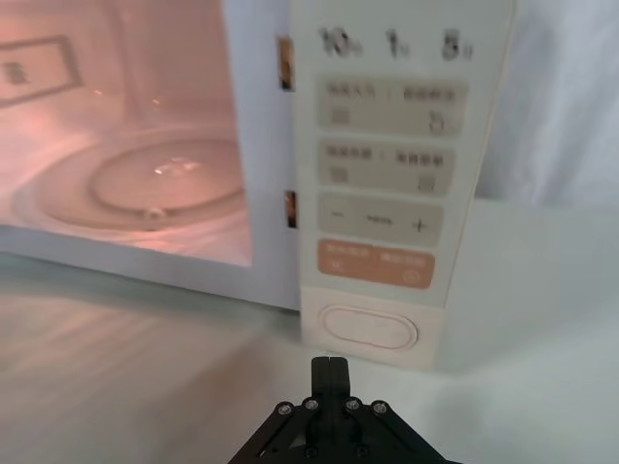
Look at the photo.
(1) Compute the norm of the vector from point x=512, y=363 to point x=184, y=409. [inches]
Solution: Point x=512, y=363 and point x=184, y=409 are 8.3 inches apart.
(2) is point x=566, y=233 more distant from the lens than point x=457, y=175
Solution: yes
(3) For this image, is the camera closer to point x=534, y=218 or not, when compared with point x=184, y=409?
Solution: no
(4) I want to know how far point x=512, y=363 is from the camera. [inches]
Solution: The photo places point x=512, y=363 at a depth of 9.9 inches.
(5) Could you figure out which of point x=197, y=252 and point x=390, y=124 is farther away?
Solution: Given point x=197, y=252 and point x=390, y=124, the farther one from the lens is point x=197, y=252.
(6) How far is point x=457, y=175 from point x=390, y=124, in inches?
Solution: Going straight from point x=457, y=175 to point x=390, y=124 covers 1.4 inches.
